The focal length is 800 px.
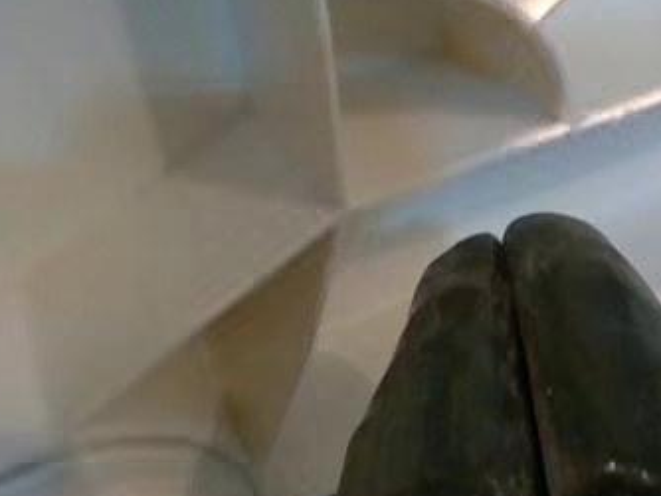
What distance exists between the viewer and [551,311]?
69 millimetres

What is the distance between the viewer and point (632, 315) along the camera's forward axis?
0.067 meters

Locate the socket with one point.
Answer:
[444, 40]

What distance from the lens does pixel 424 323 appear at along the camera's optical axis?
0.074 meters

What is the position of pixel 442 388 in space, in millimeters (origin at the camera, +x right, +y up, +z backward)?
(9, -11, -66)

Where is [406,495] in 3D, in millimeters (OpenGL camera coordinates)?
(6, -18, -60)

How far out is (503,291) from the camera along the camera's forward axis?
0.076 meters

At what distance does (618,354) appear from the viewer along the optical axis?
6.3 centimetres

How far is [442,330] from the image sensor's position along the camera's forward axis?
72 millimetres

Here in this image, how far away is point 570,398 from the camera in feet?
0.204

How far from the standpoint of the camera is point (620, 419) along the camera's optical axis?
5.9 centimetres
